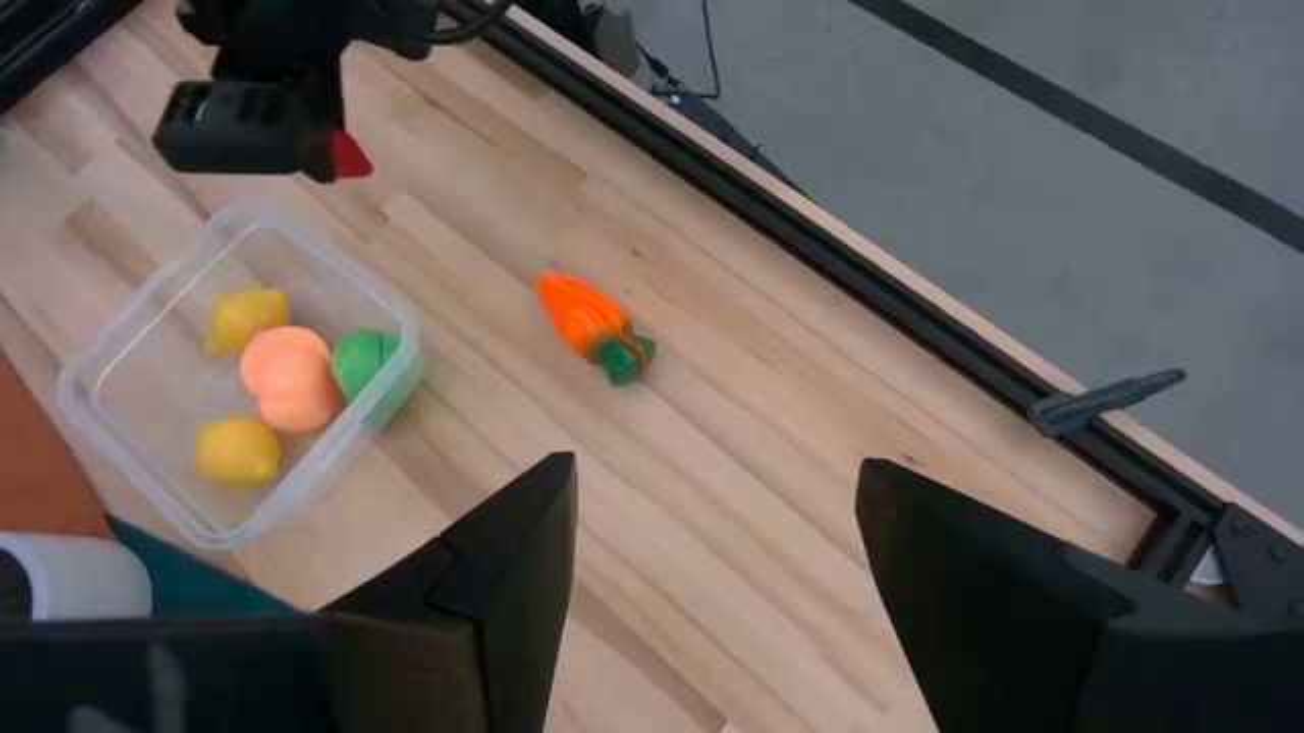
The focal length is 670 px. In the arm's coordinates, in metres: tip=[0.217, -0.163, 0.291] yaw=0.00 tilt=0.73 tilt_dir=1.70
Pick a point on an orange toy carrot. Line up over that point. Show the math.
Orange toy carrot: at (591, 322)
Going straight down, the gripper lands at: (722, 584)
Error right in the picture ≈ -0.074 m
Error up in the picture ≈ 0.151 m
Picture right, in the arm's axes = (cos(yaw), sin(yaw)) = (cos(0.00), sin(0.00)) = (1.000, 0.000)
Picture up, in the arm's axes = (-sin(yaw), cos(yaw)) = (0.000, 1.000)
Move = error right * picture right + error up * picture up = -0.074 * (1.000, 0.000) + 0.151 * (0.000, 1.000) = (-0.074, 0.151) m
Target = tip + move = (0.217, -0.163) + (-0.074, 0.151) = (0.143, -0.012) m
Distance to move = sqrt((-0.074)^2 + 0.151^2) = 0.168 m
Already lined up (within 0.02 m)? 0.168 >= 0.02, so no
